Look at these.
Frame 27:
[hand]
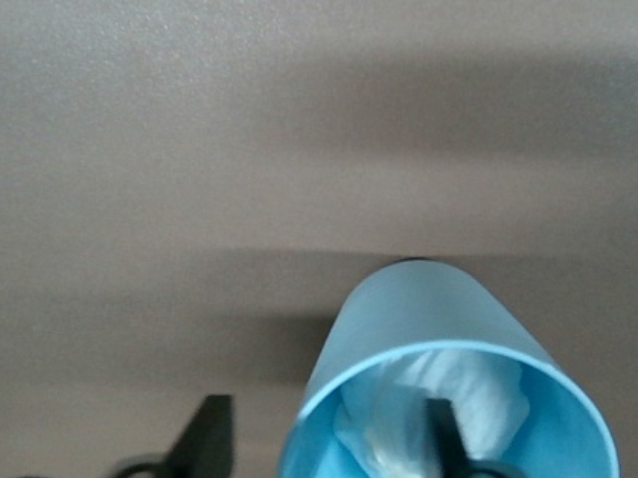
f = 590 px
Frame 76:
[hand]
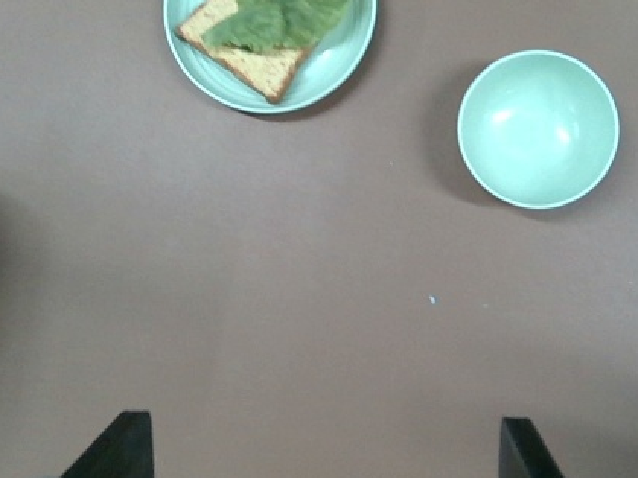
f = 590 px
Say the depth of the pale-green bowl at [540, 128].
The depth is 52.5 centimetres.
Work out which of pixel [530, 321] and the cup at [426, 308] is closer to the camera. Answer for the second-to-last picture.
The cup at [426, 308] is the nearer one.
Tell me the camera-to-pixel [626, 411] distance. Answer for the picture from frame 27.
That's 21.0 centimetres.
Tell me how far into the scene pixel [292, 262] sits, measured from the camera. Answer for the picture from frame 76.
Roughly 56.6 centimetres from the viewpoint.
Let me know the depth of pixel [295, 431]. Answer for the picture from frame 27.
That's 12.9 centimetres.
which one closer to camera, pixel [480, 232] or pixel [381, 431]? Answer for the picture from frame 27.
It's pixel [381, 431].
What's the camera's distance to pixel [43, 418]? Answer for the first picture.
Around 22.9 centimetres.
